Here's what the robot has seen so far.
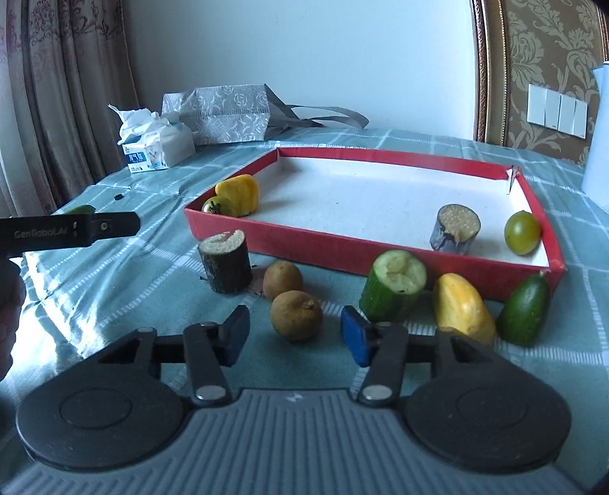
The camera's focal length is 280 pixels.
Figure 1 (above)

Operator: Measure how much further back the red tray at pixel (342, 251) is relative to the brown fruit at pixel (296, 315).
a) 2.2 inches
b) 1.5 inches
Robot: b
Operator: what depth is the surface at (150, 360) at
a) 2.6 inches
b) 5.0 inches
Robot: a
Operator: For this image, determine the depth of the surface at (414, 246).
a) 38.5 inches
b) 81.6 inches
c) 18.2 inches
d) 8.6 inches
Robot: d
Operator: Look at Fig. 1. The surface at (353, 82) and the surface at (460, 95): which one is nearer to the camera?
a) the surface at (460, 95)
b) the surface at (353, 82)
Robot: a
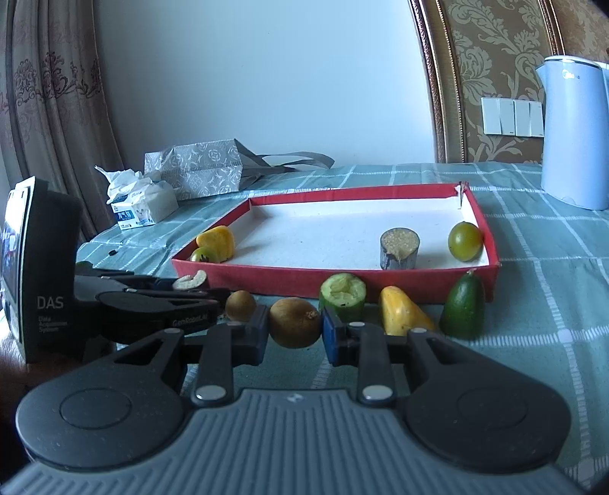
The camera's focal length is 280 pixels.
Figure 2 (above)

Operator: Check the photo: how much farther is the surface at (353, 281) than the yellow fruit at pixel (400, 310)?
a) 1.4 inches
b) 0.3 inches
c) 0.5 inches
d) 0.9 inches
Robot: a
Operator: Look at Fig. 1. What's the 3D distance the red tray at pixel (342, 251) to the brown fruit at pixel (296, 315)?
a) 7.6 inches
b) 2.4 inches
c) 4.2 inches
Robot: b
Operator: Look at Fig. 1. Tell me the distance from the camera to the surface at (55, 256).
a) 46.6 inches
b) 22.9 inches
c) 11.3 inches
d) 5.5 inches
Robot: c
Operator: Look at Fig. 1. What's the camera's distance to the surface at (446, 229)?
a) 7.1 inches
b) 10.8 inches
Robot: a
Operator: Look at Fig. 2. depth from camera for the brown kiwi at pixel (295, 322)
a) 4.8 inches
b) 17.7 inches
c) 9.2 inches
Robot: a
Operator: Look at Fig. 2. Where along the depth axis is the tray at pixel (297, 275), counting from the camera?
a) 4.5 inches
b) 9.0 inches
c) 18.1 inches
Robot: b
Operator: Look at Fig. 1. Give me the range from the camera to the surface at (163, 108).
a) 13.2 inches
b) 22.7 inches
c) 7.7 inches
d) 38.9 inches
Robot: b
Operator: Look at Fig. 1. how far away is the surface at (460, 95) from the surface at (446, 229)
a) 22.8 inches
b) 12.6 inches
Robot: a
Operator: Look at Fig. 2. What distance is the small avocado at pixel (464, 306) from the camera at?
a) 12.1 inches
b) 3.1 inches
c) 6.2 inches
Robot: c
